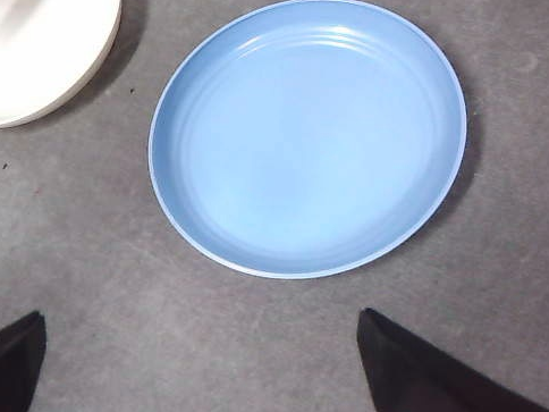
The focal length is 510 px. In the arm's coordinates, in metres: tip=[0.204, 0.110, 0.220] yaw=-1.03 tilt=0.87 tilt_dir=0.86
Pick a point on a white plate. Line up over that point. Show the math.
White plate: pixel (5, 60)
Spot straight below the gripper: (317, 398)
Offset right in the image ≈ -0.246 m
Offset up in the image ≈ 0.282 m
Image right, in the arm's axes = (cos(yaw), sin(yaw)) = (cos(-1.03), sin(-1.03)) = (0.515, -0.857)
Image up, in the arm's axes = (-sin(yaw), cos(yaw)) = (0.857, 0.515)
Move = offset right × image right + offset up × image up = -0.246 × (0.515, -0.857) + 0.282 × (0.857, 0.515) = (0.115, 0.356) m
Goal = tip + move = (0.204, 0.110) + (0.115, 0.356) = (0.319, 0.466) m
Distance to move = √(0.115² + 0.356²) = 0.374 m
Lined up to begin with (within 0.02 m)? 0.374 ≥ 0.02, so no
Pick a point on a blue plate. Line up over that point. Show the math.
Blue plate: pixel (307, 134)
Spot straight below the gripper: (317, 398)
Offset right in the image ≈ 0.009 m
Offset up in the image ≈ 0.165 m
Image right, in the arm's axes = (cos(yaw), sin(yaw)) = (cos(-1.03), sin(-1.03)) = (0.515, -0.857)
Image up, in the arm's axes = (-sin(yaw), cos(yaw)) = (0.857, 0.515)
Move = offset right × image right + offset up × image up = 0.009 × (0.515, -0.857) + 0.165 × (0.857, 0.515) = (0.146, 0.077) m
Goal = tip + move = (0.204, 0.110) + (0.146, 0.077) = (0.350, 0.187) m
Distance to move = √(0.146² + 0.077²) = 0.165 m
Lined up to begin with (within 0.02 m)? 0.165 ≥ 0.02, so no
